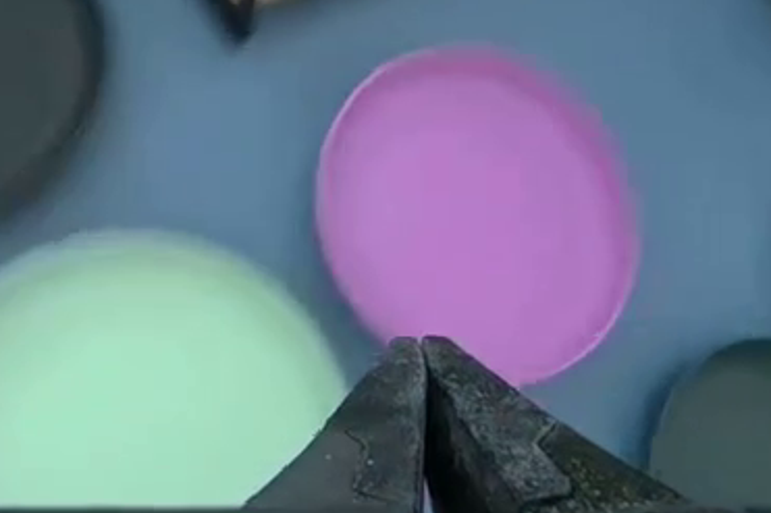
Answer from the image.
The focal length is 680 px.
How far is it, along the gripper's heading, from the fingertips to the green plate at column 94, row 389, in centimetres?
Roughly 16.7 cm.
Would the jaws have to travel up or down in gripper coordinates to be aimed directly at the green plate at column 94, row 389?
You'd move down.
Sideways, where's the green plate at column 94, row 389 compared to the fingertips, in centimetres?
Probably 13.0 cm left.
